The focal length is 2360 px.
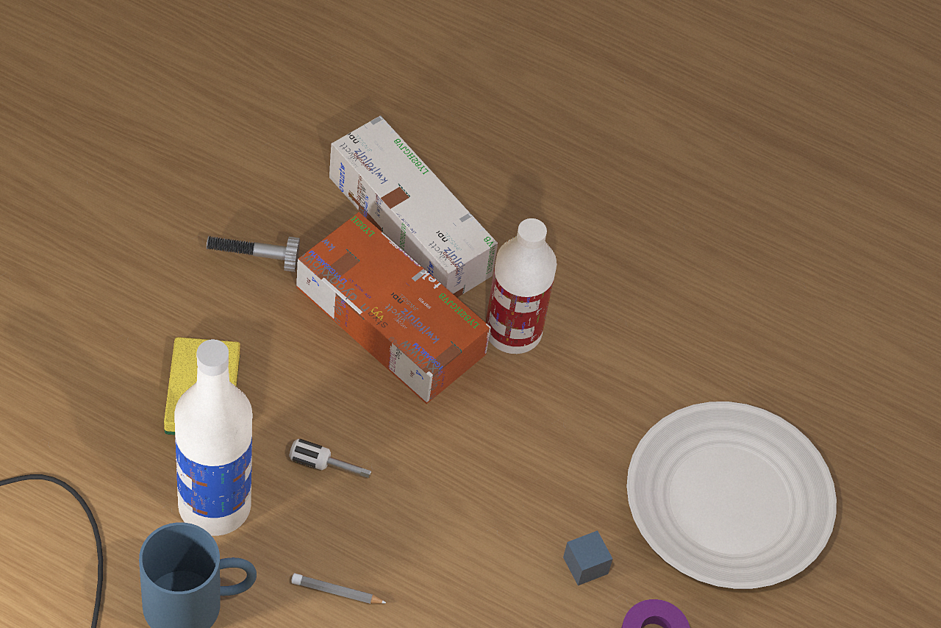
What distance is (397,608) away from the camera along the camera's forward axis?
7.941ft

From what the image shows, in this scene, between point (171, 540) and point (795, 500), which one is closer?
point (171, 540)

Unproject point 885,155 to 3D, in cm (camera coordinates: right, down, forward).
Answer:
(49.1, -18.7, 279.1)

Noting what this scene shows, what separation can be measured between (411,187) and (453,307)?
158 mm

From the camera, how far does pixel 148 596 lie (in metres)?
2.326

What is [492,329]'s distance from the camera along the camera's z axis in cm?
257.9

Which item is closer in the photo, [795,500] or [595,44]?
[795,500]

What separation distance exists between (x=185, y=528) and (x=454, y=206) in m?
0.507

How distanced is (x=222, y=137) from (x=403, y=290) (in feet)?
1.055

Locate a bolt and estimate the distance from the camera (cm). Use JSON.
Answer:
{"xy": [260, 249], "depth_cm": 261.2}

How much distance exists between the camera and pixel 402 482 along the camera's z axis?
2500 millimetres

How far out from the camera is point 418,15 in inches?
111.98

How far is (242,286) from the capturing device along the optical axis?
2.615m

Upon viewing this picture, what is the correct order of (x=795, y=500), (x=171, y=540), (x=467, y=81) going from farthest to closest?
(x=467, y=81)
(x=795, y=500)
(x=171, y=540)

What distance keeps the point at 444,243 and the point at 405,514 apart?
1.019 feet

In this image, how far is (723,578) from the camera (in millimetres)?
2452

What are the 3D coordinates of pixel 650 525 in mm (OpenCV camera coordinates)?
(189, 222, 2479)

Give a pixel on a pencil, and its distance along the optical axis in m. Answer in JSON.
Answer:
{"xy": [335, 589], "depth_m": 2.415}

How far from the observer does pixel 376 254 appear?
2.583 m
